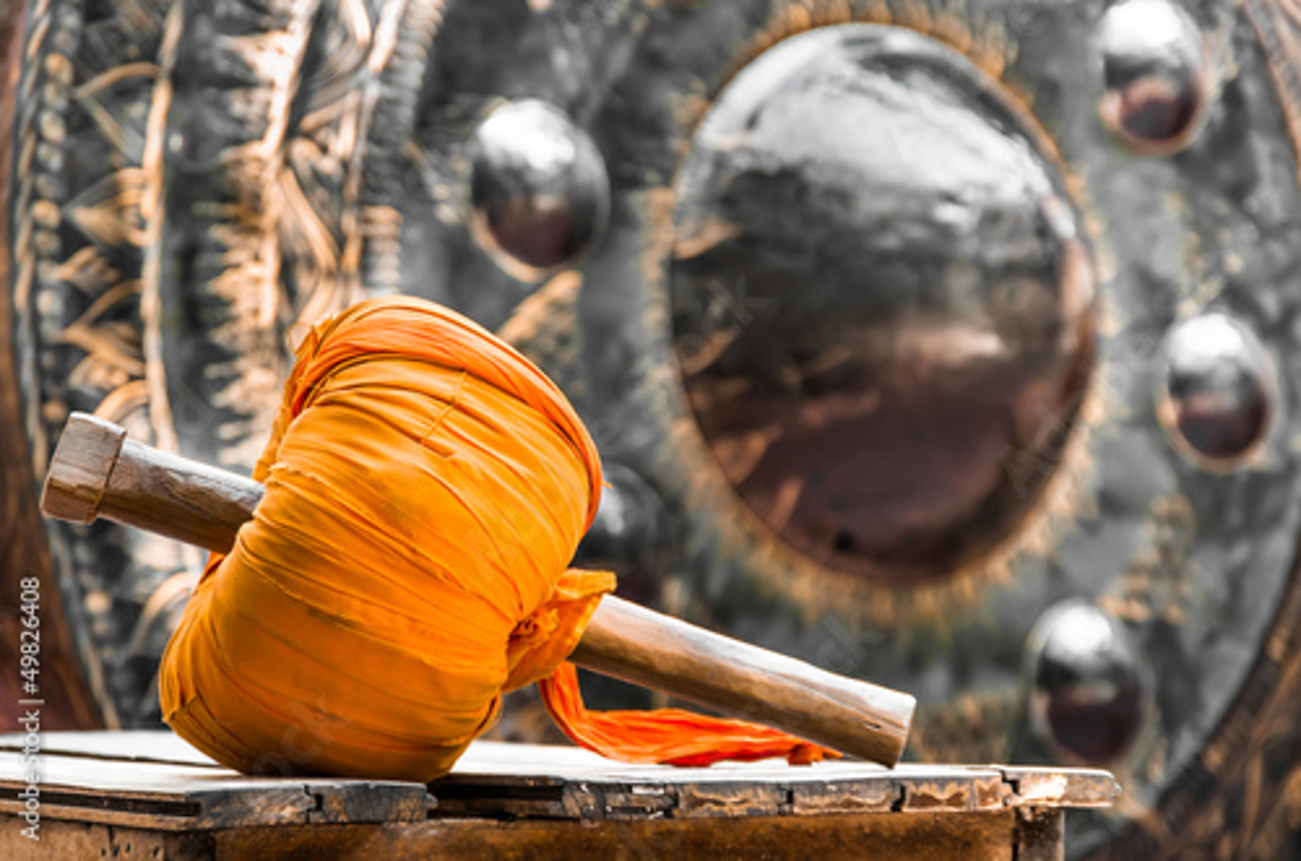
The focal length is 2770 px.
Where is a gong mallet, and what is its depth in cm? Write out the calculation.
Location: (604, 641)
Opposite edges: (58, 461), (901, 734)
Size in pixels = sqrt((901 - 58)^2 + (734 - 461)^2) = 886 px
True size ≈ 40.2 cm
Depth = focal length * true size / size in pixels = 2770 * 40.2 / 886 = 125.7 cm
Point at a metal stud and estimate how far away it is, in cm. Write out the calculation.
Location: (534, 188)
Opposite edges: (524, 102), (545, 274)
Size in pixels = sqrt((545 - 524)^2 + (274 - 102)^2) = 173 px
True size ≈ 10.5 cm
Depth = focal length * true size / size in pixels = 2770 * 10.5 / 173 = 168.1 cm
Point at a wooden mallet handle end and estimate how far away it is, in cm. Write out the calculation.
Location: (81, 469)
Opposite edges: (61, 518), (102, 420)
Size in pixels = sqrt((102 - 61)^2 + (518 - 420)^2) = 106 px
True size ≈ 4.6 cm
Depth = focal length * true size / size in pixels = 2770 * 4.6 / 106 = 120.2 cm
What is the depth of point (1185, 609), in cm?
185.9
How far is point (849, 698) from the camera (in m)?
1.280
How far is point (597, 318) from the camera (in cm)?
171.2
